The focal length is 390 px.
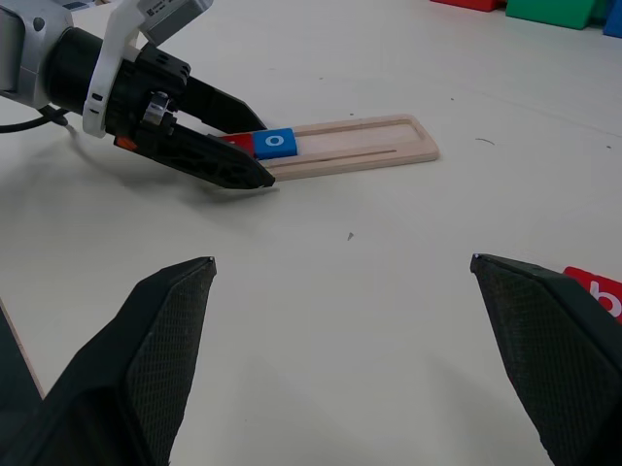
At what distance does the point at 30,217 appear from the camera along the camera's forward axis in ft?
0.81

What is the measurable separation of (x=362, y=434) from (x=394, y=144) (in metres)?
0.21

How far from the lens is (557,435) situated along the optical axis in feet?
0.23

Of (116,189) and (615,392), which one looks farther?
(116,189)

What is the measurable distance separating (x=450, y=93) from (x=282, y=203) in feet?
0.71

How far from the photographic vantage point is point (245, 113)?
296 millimetres

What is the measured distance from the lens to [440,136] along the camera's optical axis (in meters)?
0.31

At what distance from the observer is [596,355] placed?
2.37 inches

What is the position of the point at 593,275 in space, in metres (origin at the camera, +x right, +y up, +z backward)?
(0.142, -0.021, -0.187)

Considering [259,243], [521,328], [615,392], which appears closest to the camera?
[615,392]

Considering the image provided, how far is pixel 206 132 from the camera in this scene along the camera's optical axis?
0.31 meters

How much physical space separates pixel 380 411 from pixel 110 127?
210mm

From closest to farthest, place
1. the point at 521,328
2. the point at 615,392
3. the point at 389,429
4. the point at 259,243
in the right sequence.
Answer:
the point at 615,392
the point at 521,328
the point at 389,429
the point at 259,243

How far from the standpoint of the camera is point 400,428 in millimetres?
143

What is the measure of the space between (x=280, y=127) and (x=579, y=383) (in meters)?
0.29

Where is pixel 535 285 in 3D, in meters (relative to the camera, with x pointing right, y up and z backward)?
(0.045, -0.010, -0.075)

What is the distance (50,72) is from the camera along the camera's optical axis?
0.711 ft

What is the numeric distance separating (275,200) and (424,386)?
14.3cm

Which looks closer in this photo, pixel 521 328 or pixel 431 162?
pixel 521 328

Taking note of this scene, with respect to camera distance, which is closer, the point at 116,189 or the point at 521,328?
the point at 521,328

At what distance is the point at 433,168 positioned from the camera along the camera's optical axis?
0.28 metres

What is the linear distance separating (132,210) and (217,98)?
106 mm

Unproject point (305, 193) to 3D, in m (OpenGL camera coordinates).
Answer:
(0.000, 0.026, -0.255)
